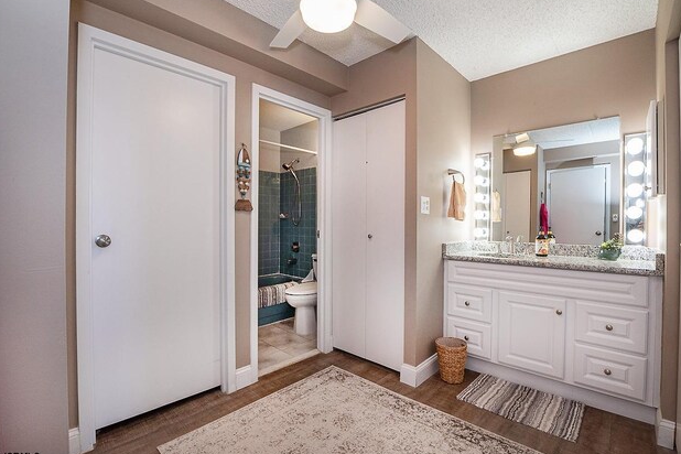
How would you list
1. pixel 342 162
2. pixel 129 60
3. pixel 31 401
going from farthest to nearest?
pixel 342 162
pixel 129 60
pixel 31 401

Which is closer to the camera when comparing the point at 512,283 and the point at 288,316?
the point at 512,283

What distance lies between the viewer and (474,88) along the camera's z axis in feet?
9.38

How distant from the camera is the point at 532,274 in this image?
2.11 metres

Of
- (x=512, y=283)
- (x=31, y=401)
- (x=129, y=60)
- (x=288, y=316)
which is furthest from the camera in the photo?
(x=288, y=316)

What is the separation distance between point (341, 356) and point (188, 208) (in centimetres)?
168

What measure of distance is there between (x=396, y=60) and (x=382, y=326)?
6.51 feet

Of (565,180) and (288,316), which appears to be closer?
(565,180)

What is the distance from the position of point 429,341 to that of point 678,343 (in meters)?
1.31

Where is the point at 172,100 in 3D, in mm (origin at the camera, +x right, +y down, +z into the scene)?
(-989, -741, 1873)

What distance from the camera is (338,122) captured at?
2.74 meters

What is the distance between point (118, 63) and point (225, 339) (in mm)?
1690

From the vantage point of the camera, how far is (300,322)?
3154 millimetres

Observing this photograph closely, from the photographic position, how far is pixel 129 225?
5.66 ft

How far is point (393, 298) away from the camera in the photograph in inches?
93.3

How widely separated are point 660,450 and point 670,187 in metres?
1.28

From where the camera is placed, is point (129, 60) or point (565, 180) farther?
point (565, 180)

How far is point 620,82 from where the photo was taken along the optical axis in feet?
7.18

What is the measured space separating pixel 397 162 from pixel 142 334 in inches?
76.6

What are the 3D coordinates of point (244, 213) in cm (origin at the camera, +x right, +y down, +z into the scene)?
(-65, -9, 215)

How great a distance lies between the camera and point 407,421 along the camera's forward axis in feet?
5.84

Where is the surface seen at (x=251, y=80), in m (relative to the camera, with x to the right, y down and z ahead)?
(-0.61, -1.00, 2.18)

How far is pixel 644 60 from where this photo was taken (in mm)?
2104
